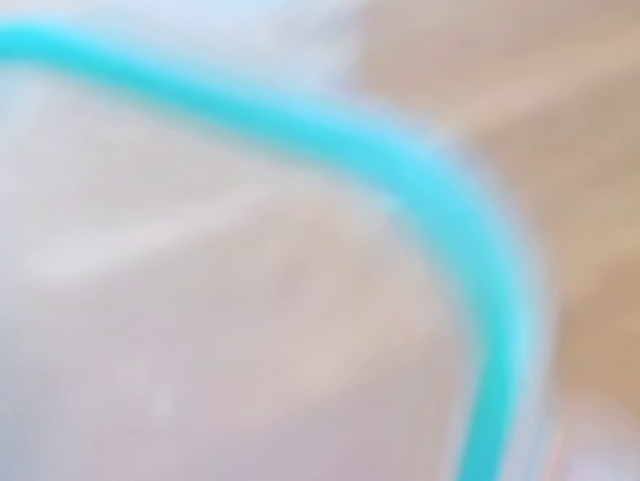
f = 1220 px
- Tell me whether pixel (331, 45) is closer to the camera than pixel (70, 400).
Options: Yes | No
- No
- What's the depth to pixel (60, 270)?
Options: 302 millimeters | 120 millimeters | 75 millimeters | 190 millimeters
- 302 millimeters
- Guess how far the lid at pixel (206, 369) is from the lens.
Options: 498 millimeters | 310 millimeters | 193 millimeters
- 310 millimeters
